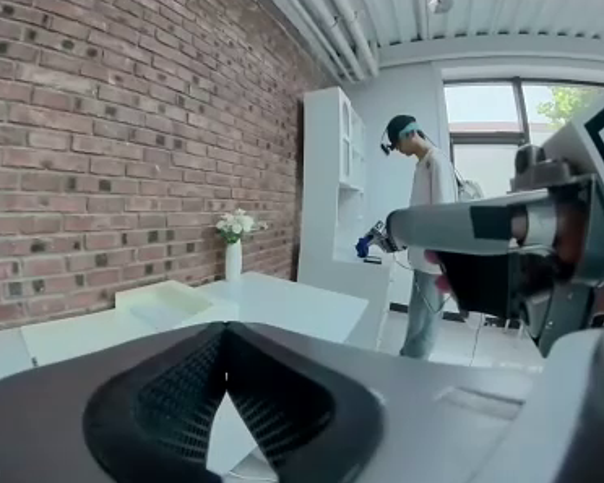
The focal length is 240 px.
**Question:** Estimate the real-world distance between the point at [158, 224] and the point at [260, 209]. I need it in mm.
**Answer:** It's about 665mm.

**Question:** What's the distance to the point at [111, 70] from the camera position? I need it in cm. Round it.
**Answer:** Roughly 48cm from the viewpoint.

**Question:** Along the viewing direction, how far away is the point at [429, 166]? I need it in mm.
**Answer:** It's roughly 1312mm from the lens.

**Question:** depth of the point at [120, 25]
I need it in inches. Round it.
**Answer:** 18in from the camera.

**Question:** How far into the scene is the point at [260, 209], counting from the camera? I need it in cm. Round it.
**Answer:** I'd say 135cm.

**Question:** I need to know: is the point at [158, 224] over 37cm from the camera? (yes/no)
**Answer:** Yes.

